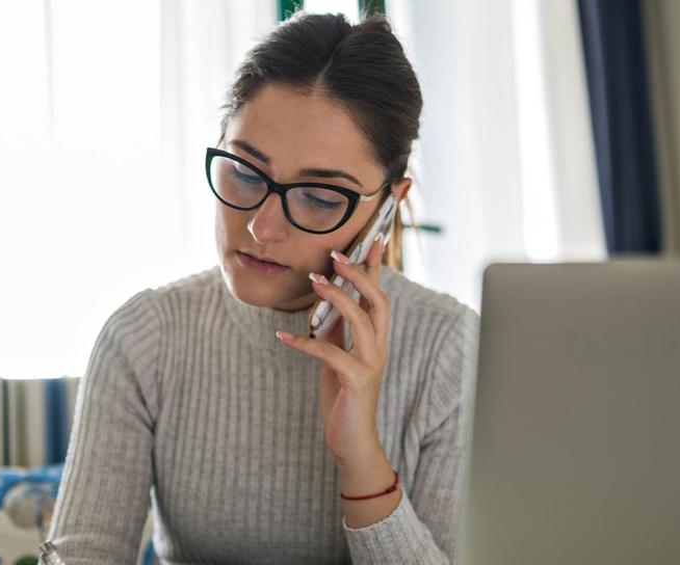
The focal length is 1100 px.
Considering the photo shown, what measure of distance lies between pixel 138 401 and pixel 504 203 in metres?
2.01

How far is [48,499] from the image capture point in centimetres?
184

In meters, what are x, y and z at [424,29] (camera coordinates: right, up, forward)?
(0.24, 0.73, 3.19)

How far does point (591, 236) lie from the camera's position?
330cm

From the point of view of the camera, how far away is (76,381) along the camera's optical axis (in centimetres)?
204

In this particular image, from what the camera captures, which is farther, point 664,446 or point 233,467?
point 233,467

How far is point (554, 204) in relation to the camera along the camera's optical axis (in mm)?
3256

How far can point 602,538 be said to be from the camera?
2.01 ft

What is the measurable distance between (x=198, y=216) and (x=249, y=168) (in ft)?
5.35

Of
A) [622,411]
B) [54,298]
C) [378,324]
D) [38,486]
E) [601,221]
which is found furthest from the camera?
[601,221]

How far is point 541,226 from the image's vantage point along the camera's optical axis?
3268 mm

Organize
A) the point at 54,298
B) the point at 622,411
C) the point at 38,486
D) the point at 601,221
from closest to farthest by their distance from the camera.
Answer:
the point at 622,411
the point at 38,486
the point at 54,298
the point at 601,221

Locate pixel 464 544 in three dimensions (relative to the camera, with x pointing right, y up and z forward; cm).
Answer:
(7, -14, 59)

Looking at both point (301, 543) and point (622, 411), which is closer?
point (622, 411)

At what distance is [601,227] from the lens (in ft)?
10.8

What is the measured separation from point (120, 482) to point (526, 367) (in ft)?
2.57

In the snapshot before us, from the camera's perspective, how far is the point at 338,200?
129 centimetres

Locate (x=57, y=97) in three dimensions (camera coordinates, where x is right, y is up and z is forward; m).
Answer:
(-0.72, 0.47, 2.78)

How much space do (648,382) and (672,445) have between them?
0.13 feet

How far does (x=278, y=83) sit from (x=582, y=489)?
836 mm

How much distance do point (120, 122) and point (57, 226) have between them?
1.06ft

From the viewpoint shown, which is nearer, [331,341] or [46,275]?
[331,341]

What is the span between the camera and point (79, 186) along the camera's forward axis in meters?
2.77
